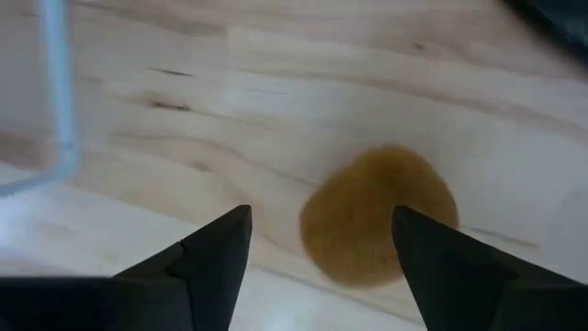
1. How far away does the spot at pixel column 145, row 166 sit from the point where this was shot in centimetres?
Around 21.2 centimetres
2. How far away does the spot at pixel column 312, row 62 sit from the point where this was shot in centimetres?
Around 15.7 centimetres
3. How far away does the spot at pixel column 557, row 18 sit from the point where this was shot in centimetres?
Around 11.7 centimetres
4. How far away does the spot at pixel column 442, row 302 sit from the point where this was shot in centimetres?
Around 7.6 centimetres
